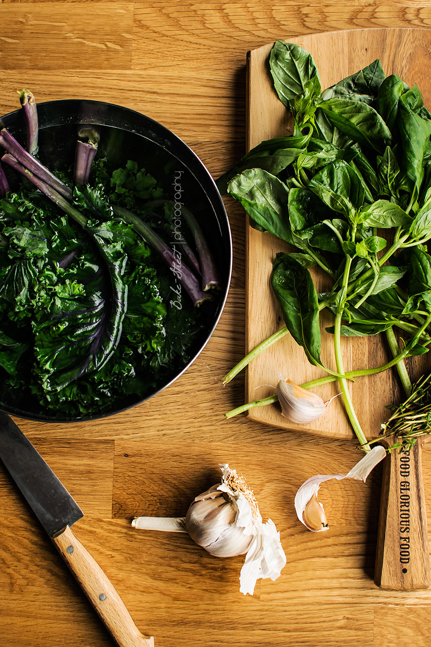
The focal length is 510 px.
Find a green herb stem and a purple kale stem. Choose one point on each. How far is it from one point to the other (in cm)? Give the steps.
Green herb stem: at (340, 359), depth ≈ 37.1 cm
Purple kale stem: at (164, 254), depth ≈ 35.2 cm
Difference in the image plane ≈ 14.5 cm
Depth difference = 37.1 − 35.2 = 1.9 cm
Distance = √(difference in the image plane² + depth difference²) = √(14.5² + 1.9²) = 14.6 cm
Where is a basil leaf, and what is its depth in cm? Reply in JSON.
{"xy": [298, 304], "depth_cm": 36.5}
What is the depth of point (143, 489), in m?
0.394
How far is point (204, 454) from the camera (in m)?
0.394
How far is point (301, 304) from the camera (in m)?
0.362
